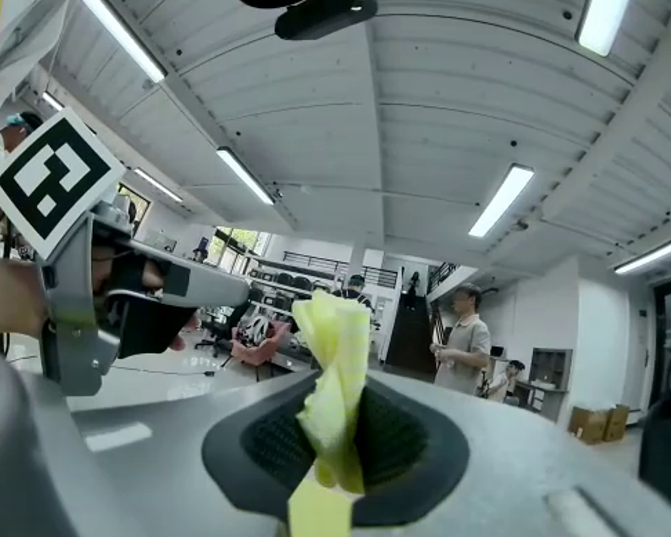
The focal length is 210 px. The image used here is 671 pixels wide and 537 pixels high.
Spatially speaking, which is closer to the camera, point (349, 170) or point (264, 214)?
point (349, 170)

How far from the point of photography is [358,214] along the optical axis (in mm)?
3351

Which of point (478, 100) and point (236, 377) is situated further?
point (236, 377)

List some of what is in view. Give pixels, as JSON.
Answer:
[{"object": "pale yellow cloth", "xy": [334, 376]}]

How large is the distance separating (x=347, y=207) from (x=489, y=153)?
6.981 ft

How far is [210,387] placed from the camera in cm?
190.8

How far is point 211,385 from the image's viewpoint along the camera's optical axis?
1.953 m

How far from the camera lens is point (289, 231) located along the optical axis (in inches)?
174.54

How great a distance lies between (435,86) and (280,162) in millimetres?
2034

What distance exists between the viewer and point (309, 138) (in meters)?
2.056

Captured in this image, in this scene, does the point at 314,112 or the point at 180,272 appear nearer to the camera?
the point at 180,272

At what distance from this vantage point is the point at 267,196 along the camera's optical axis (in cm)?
282.4

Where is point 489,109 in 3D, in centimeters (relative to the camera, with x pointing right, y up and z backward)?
(120.0, 125.0, -115.5)

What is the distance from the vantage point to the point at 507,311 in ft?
12.083

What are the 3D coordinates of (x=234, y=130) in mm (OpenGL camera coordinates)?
(-1238, 1668, -2110)

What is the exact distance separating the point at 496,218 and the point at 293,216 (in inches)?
133.99

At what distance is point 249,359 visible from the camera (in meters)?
2.547

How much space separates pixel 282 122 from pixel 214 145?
988mm
